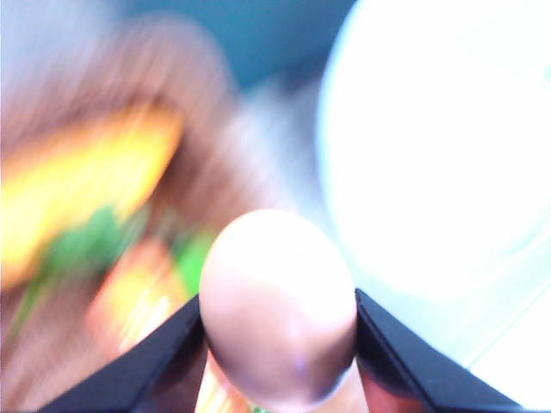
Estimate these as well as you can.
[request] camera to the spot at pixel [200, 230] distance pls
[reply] 259 millimeters
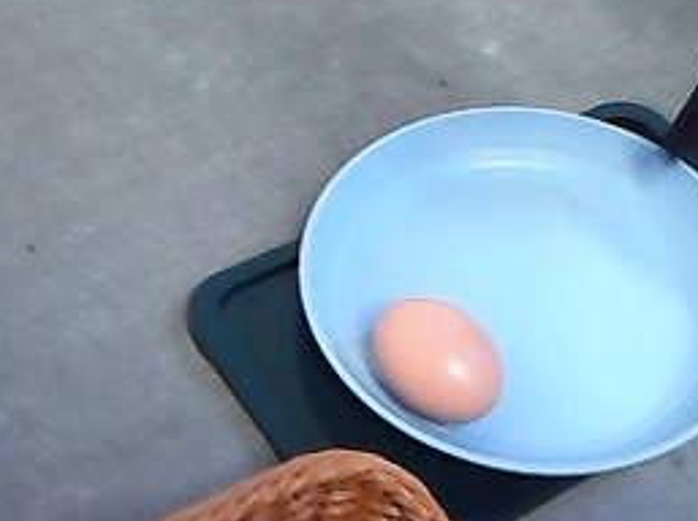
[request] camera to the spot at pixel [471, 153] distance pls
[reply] 604 millimeters
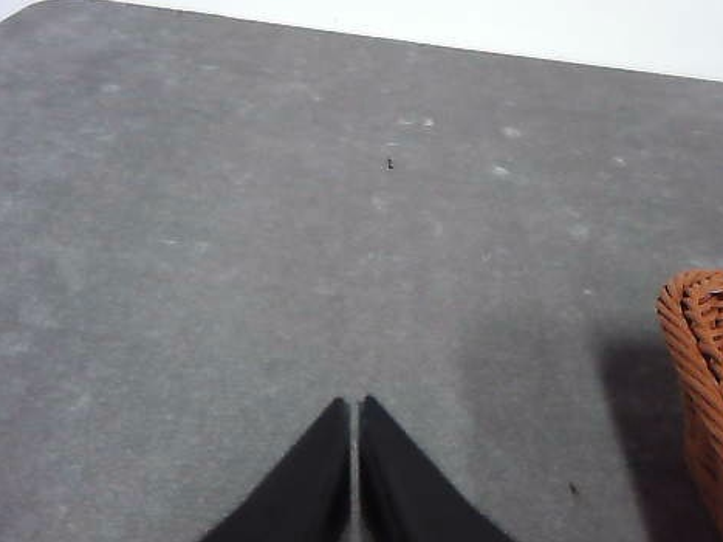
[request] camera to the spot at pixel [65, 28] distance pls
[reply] 635 millimeters
